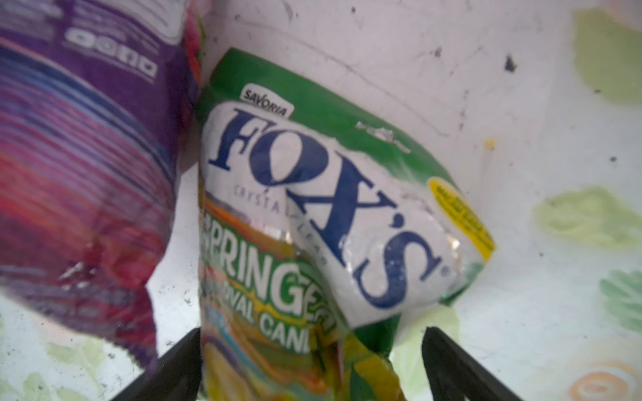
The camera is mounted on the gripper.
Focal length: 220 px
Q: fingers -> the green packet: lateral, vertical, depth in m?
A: right by 0.008, up by 0.060, back by 0.017
